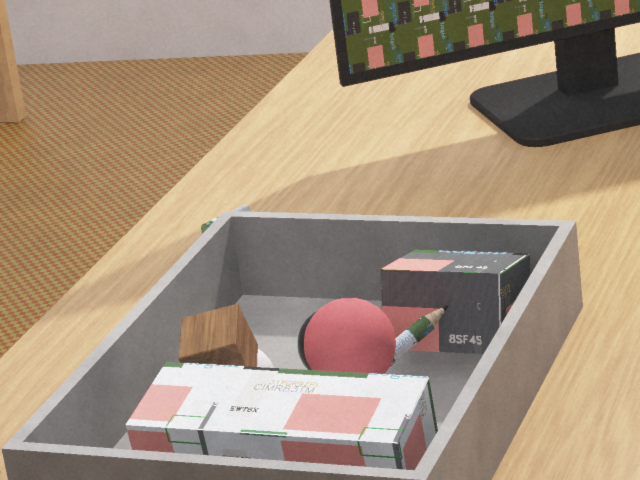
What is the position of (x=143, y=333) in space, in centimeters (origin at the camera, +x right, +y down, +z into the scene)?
(-13.3, 7.1, 160.5)

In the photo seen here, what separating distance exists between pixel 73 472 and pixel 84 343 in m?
0.33

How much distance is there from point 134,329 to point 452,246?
0.897ft

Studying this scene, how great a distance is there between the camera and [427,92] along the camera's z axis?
2196 mm

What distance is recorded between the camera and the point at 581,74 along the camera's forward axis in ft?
6.89

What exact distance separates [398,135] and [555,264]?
512 mm

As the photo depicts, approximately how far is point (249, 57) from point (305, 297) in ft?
9.04

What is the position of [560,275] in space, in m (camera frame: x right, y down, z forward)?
(0.184, 0.027, 1.620)

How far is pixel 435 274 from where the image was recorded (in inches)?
62.49

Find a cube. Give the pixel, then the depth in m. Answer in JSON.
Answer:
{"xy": [218, 338], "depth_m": 1.503}

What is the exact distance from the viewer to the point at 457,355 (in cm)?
163.2

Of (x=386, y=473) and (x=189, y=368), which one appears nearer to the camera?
(x=386, y=473)

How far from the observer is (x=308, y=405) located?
1.43m

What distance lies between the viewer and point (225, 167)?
206.9 centimetres

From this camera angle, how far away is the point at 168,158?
13.075 ft

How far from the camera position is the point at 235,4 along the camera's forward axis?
14.618 feet

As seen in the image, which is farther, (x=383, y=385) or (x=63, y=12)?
(x=63, y=12)

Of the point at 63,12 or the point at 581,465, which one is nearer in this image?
the point at 581,465
